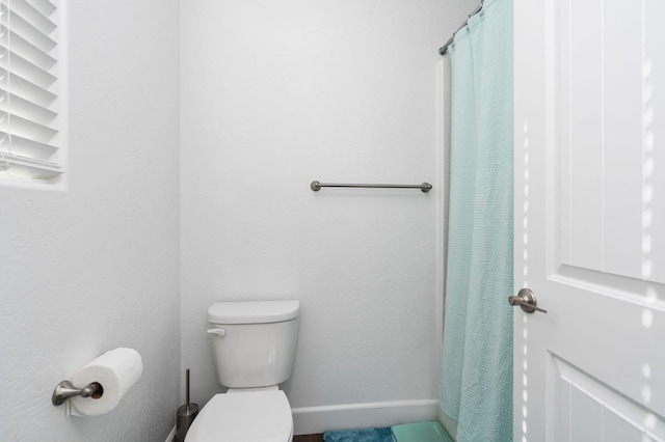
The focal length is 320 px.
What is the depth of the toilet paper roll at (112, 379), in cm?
77.1
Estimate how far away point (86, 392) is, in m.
0.751
